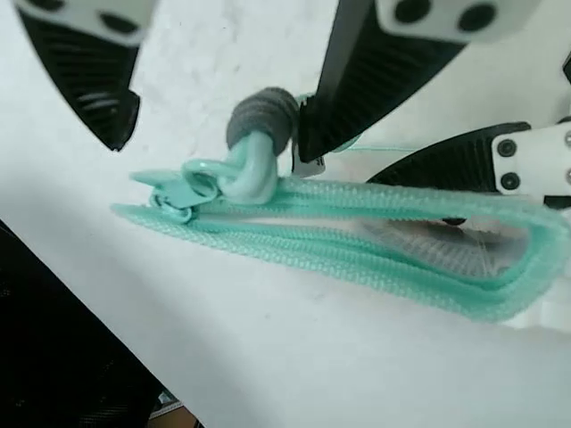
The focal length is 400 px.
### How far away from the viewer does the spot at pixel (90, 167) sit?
The spot at pixel (90, 167) sits about 0.399 meters away.

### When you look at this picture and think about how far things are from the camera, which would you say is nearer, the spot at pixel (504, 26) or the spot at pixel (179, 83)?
The spot at pixel (504, 26) sits closer.

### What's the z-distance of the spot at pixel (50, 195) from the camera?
Roughly 0.428 meters.

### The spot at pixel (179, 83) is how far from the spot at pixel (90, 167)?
About 0.134 meters.

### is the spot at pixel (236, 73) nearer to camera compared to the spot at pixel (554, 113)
no

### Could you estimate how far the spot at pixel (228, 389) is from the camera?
0.476 meters, roughly.

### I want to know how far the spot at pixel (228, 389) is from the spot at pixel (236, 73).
It's about 0.355 meters.

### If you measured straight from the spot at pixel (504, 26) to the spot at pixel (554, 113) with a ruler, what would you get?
The distance is about 0.254 meters.

